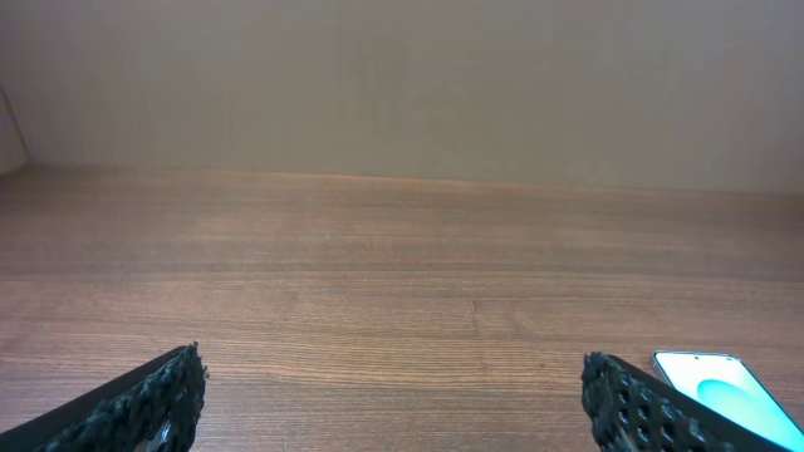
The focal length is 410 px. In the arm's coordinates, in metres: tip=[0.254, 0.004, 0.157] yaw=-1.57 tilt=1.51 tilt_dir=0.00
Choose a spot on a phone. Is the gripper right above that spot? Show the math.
Phone: at (710, 377)
Going straight down, the gripper lands: below the picture
Offset right in the picture: about 0.241 m
Offset up in the picture: about 0.146 m
Picture right, in the arm's axes = (cos(yaw), sin(yaw)) = (cos(-1.57), sin(-1.57)) = (0.001, -1.000)
Picture up, in the arm's axes = (-sin(yaw), cos(yaw)) = (1.000, 0.001)
Move = offset right * picture right + offset up * picture up = 0.241 * (0.001, -1.000) + 0.146 * (1.000, 0.001) = (0.146, -0.241) m
New position = tip + move = (0.254, 0.004) + (0.146, -0.241) = (0.400, -0.237) m
Distance to move = sqrt(0.146^2 + (-0.241)^2) = 0.282 m
Lined up (within 0.02 m)? 0.282 >= 0.02, so no
